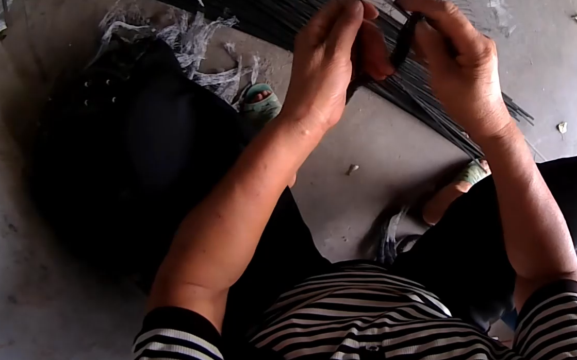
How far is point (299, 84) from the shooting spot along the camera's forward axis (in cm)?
25.3

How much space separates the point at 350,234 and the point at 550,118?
0.67 meters

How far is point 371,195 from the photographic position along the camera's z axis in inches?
28.45

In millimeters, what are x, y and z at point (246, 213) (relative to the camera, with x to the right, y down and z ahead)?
(-38, 31, 288)

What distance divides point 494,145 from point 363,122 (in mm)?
475

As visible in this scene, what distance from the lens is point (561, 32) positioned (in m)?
0.63

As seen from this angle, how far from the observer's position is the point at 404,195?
2.349ft

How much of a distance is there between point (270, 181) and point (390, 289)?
0.659ft

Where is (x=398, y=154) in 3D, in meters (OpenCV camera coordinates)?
(0.259, -0.058, 0.715)

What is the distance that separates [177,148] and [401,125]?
22.57 inches

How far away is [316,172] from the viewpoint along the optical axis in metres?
0.72

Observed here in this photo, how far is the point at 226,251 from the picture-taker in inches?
11.68

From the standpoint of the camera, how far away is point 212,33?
26.60 inches

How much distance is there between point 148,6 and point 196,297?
28.56 inches

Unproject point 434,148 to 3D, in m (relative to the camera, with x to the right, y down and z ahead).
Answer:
(0.354, -0.072, 0.718)

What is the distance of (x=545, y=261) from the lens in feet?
0.80

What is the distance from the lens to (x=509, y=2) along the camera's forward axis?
2.075 ft
